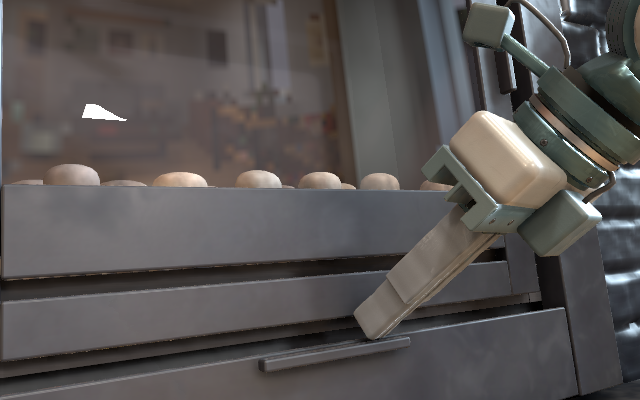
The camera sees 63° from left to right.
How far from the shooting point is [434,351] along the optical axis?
1.370ft

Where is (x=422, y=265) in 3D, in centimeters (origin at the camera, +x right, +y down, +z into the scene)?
(6.7, 4.3, 34.4)

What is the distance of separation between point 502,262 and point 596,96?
25.1 centimetres

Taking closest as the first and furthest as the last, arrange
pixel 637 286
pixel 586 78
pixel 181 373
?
pixel 586 78 → pixel 181 373 → pixel 637 286

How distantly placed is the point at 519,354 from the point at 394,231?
0.532ft

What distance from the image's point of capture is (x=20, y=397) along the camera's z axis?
0.277m

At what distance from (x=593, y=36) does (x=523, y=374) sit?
0.454m

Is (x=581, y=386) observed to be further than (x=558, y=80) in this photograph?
Yes

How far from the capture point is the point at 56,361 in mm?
315

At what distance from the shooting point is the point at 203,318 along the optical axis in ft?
1.128

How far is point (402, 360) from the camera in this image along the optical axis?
401mm

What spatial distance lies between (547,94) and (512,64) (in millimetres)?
269

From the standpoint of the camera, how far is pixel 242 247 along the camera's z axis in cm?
36.6

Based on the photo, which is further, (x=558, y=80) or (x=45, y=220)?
(x=45, y=220)

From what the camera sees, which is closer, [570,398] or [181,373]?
[181,373]

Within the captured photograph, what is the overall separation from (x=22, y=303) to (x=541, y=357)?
42.1 centimetres

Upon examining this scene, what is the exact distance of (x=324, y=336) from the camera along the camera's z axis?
42.5 centimetres

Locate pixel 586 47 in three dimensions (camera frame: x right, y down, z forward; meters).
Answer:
(0.336, -0.193, 0.660)

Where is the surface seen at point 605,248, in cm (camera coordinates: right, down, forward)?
(33.2, 5.6, 60.8)

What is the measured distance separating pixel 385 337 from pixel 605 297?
28.3 cm

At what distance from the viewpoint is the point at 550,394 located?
1.554 ft

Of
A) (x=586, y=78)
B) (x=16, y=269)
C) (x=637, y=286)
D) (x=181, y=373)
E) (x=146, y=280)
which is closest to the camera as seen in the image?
(x=586, y=78)

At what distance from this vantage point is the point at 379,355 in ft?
1.285
